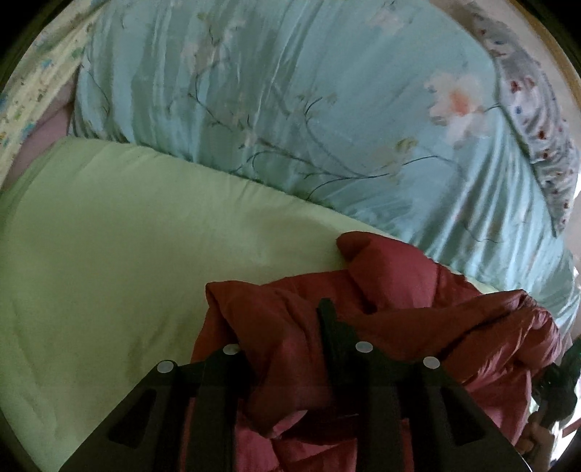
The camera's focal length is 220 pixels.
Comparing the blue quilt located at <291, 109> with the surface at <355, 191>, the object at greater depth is the surface at <355, 191>.
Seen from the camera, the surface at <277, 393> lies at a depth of 7 centimeters.
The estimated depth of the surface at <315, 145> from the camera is 29 centimeters.
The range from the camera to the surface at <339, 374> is 7 centimeters.
